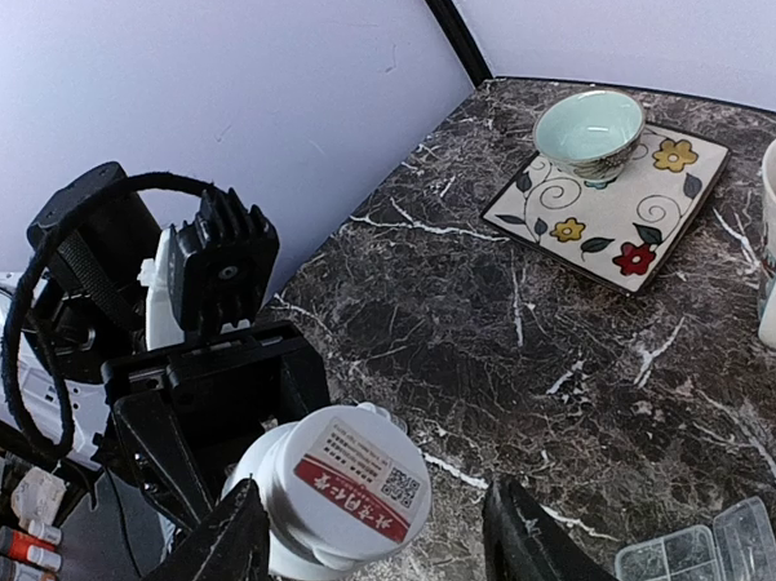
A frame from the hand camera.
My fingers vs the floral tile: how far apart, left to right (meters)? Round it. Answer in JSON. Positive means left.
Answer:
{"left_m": -0.22}
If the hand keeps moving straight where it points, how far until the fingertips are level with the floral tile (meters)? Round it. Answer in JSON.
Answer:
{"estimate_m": 0.30}
